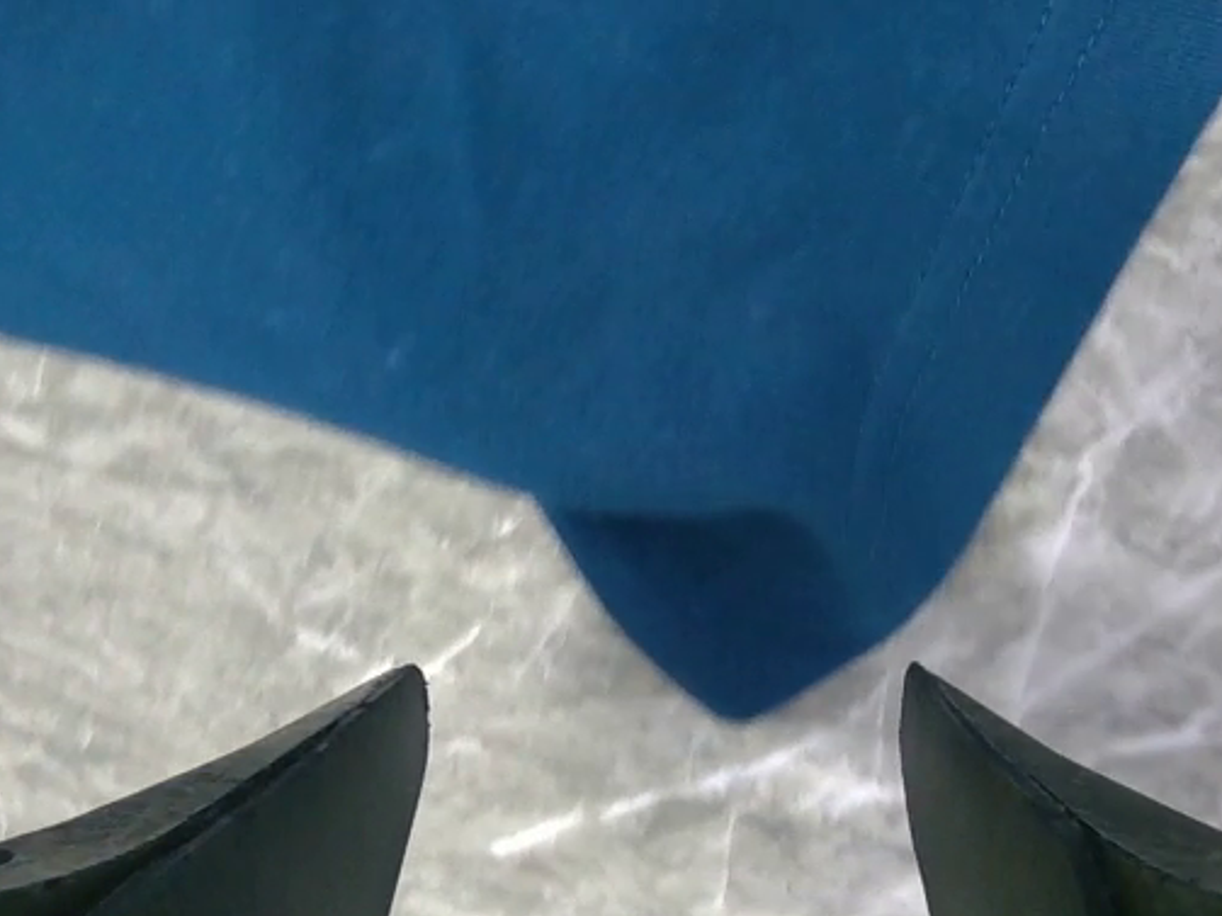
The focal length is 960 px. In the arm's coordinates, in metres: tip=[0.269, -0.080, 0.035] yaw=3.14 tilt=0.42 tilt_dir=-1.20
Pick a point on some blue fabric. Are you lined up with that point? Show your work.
Blue fabric: pixel (734, 275)
Going straight down, the gripper lands at: (684, 619)
Gap right in the image: about 0.009 m
Gap up in the image: about 0.059 m
Image right, in the arm's axes = (cos(yaw), sin(yaw)) = (cos(3.14), sin(3.14)) = (-1.000, 0.002)
Image up, in the arm's axes = (-sin(yaw), cos(yaw)) = (-0.002, -1.000)
Move = gap right * image right + gap up * image up = 0.009 * (-1.000, 0.002) + 0.059 * (-0.002, -1.000) = (-0.009, -0.059) m
Goal = tip + move = (0.269, -0.080) + (-0.009, -0.059) = (0.260, -0.139) m
Length of the move = sqrt((-0.009)^2 + (-0.059)^2) = 0.060 m
Lined up (within 0.02 m)? 0.060 >= 0.02, so no
